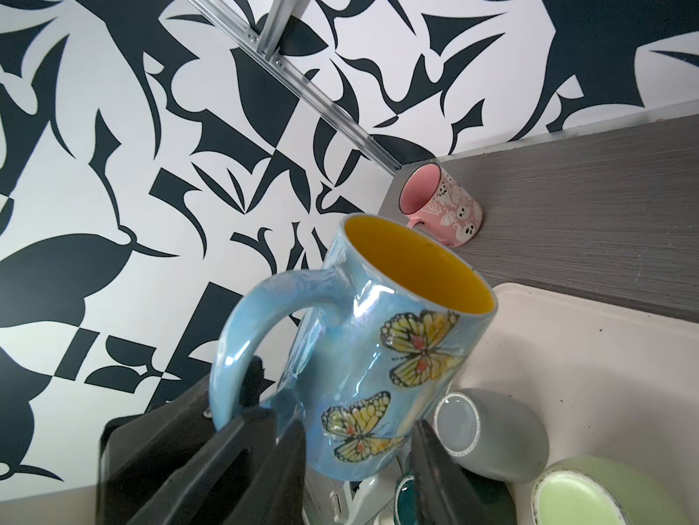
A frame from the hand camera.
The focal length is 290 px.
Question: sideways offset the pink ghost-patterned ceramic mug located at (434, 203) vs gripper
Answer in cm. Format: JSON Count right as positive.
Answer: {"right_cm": 10.2}

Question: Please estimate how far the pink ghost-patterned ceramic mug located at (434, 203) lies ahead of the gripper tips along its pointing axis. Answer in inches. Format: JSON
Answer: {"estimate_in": 14.3}

